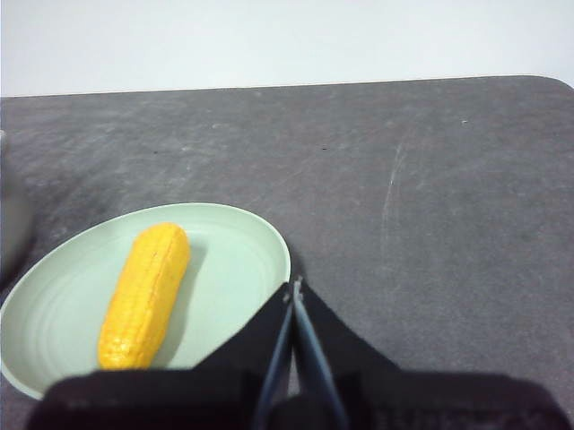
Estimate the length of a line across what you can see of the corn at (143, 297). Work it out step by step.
True span ≈ 3.8 cm
Edges: (116, 288), (172, 307)
Apparent span = √((172 − 116)² + (307 − 288)²) = 59 px
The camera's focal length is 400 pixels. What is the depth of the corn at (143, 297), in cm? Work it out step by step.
Depth = focal length × true span ÷ apparent span = 400 × 3.8 ÷ 59 = 25.8 cm
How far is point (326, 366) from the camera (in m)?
0.080
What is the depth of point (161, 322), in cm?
26.0
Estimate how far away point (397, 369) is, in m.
0.080
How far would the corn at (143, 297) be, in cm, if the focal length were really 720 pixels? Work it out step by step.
Depth = focal length × true span ÷ apparent span = 720 × 3.8 ÷ 59 = 46.4 cm
